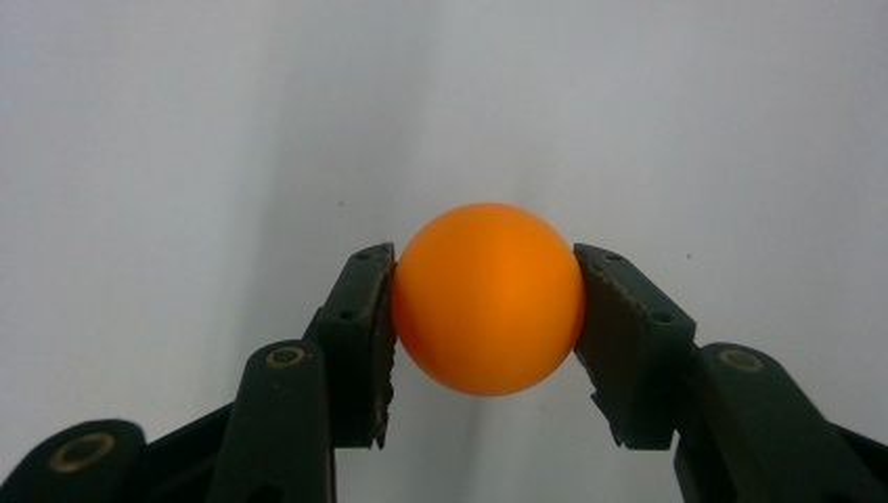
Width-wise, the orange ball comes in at 1.4 inches.
